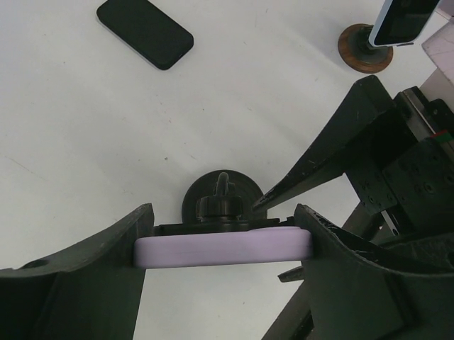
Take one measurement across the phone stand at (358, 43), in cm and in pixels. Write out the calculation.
True size ≈ 9.2 cm
Edges: (345, 29), (382, 69)
Size in pixels = √((382 − 345)² + (69 − 29)²) = 54 px
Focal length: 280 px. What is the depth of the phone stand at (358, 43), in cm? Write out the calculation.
Depth = focal length × true size ÷ size in pixels = 280 × 9.2 ÷ 54 = 47.7 cm
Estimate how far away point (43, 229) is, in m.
0.35
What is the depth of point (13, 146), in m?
0.38
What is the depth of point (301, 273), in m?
0.19
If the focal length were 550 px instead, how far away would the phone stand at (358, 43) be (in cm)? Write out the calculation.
Depth = focal length × true size ÷ size in pixels = 550 × 9.2 ÷ 54 = 93.7 cm
